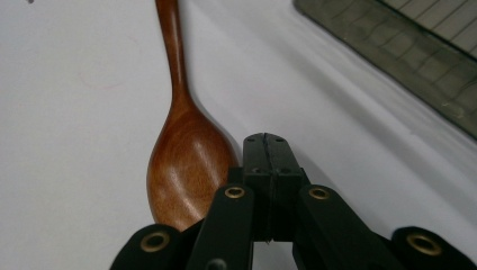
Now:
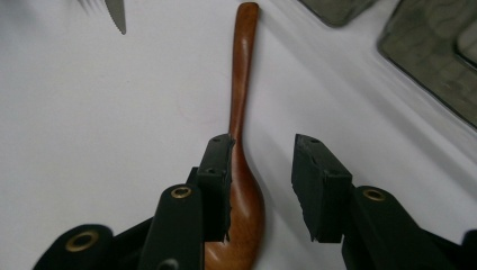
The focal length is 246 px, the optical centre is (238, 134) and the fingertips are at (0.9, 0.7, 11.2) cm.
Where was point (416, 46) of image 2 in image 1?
[330, 2]
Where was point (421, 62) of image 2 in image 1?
[336, 16]
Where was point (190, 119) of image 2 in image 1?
[91, 85]
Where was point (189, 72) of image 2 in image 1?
[96, 37]
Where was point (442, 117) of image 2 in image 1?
[360, 70]
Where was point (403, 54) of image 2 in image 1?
[317, 8]
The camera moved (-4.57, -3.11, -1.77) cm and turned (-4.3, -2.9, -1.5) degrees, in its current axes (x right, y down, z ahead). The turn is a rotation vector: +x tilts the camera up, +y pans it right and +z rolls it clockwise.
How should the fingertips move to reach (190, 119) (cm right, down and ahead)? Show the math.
In image 1: (91, 85)
Lens distortion: small
Corrected for the turn = (91, 85) rotated by (4.3, 2.9, 1.5) degrees = (106, 63)
Shift in x = 106 − 190 = -84 px
Pixels from centre = 106 − 238 = -132 px
Depth = (focal length × move right − pixels from centre × move ahead) / shift = (246 × (-4.57) − (-132) × (-1.77)) / (-84) = (-1124.22 − 233.64) / (-84) = -1357.86 / (-84) = 16.2 cm
Right of the camera = (x − centre x) × depth / focal length = (190 − 238) × 16.2 / 246 = -3.2 cm
Down from the camera = (y − centre y) × depth / focal length = (119 − 134) × 16.2 / 246 = -1.0 cm
From the fingertips = (right, down, depth) − fingertips = (-3.2, -1.0, 16.2) − (0.9, 0.7, 11.2) = (-4.1, -1.7, 5.0) cm
Between the fingers? no
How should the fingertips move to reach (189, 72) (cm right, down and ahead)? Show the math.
In image 1: (96, 37)
Lens distortion: small
Corrected for the turn = (96, 37) rotated by (4.3, 2.9, 1.5) degrees = (111, 14)
Shift in x = 111 − 189 = -78 px
Pixels from centre = 111 − 238 = -127 px
Depth = (focal length × move right − pixels from centre × move ahead) / shift = (246 × (-4.57) − (-127) × (-1.77)) / (-78) = (-1124.22 − 224.79) / (-78) = -1349.01 / (-78) = 17.3 cm
Right of the camera = (x − centre x) × depth / focal length = (189 − 238) × 17.3 / 246 = -3.4 cm
Down from the camera = (y − centre y) × depth / focal length = (72 − 134) × 17.3 / 246 = -4.4 cm
From the fingertips = (right, down, depth) − fingertips = (-3.4, -4.4, 17.3) − (0.9, 0.7, 11.2) = (-4.3, -5.1, 6.1) cm
Between the fingers? no
